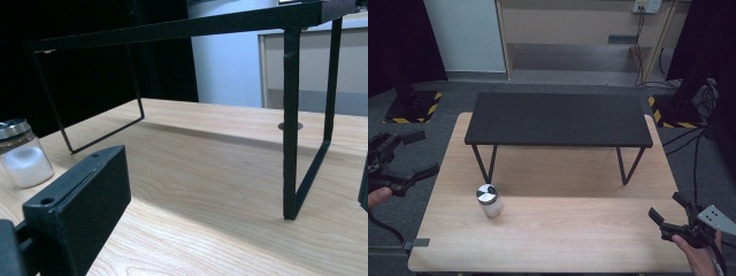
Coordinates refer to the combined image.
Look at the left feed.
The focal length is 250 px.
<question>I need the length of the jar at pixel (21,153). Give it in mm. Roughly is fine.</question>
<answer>Along its longest axis, the jar at pixel (21,153) measures 107 millimetres.</answer>
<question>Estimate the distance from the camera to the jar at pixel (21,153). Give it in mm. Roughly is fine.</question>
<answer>The picture puts the jar at pixel (21,153) at a depth of 377 millimetres.</answer>
